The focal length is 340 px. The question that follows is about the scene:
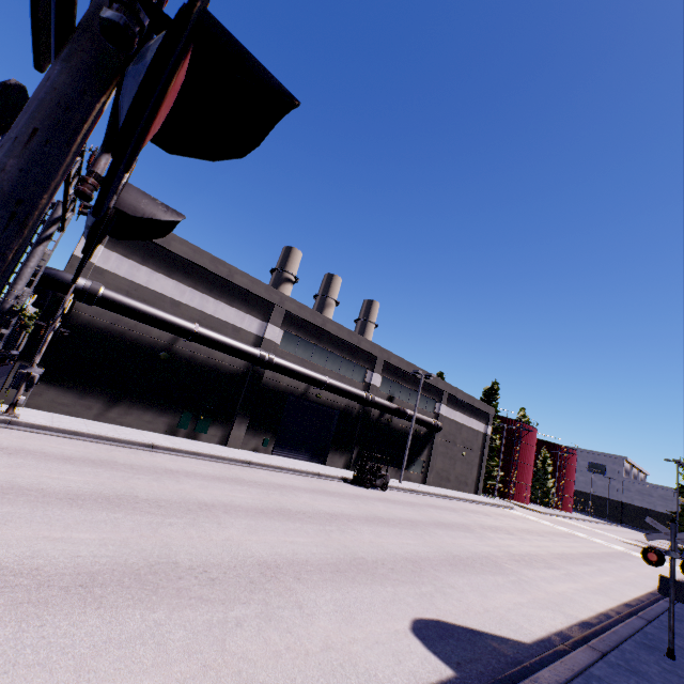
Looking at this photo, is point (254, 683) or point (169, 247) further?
point (169, 247)

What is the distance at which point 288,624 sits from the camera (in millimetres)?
5285

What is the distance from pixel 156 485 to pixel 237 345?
11.3 meters

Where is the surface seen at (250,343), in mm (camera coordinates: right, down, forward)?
(-6145, 108, 23000)

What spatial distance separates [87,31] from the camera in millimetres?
1276

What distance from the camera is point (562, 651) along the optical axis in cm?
682

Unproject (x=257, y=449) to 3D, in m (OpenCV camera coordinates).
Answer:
(-5.75, 7.27, 23.14)

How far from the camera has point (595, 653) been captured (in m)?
6.61

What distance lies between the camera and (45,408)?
16.2 metres

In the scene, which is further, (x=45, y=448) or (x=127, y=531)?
(x=45, y=448)

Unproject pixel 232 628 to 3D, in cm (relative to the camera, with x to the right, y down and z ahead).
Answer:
(-154, 404, 482)

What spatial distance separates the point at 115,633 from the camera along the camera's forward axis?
4.14m

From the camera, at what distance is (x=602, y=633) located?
839 centimetres

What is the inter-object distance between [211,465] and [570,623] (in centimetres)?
1395

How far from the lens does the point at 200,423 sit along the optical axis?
811 inches

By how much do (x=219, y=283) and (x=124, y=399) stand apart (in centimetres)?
851

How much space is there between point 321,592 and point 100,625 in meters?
3.77

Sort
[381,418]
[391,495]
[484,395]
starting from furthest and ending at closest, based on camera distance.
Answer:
[484,395]
[381,418]
[391,495]

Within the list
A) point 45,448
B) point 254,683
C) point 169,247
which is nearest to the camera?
point 254,683

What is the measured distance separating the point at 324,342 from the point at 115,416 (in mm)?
14391

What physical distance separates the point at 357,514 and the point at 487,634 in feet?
25.7

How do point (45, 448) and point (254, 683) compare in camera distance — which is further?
point (45, 448)

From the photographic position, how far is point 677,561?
104 feet
